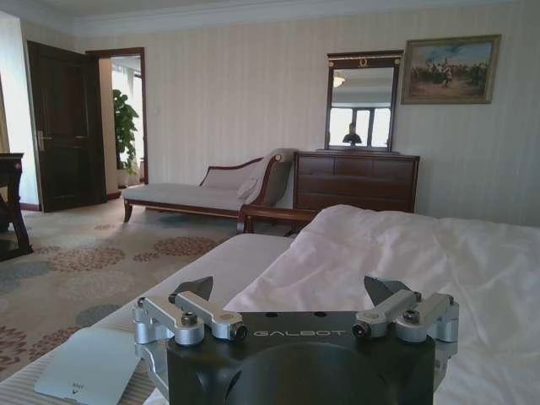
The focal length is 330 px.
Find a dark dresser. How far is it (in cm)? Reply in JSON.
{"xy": [369, 180], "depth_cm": 314.3}
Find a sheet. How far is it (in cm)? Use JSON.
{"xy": [484, 263], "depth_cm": 97.4}
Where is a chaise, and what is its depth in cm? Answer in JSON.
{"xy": [257, 181], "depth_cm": 325.7}
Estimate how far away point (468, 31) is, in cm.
311.7
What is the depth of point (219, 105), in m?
3.968
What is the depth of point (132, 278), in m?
2.303
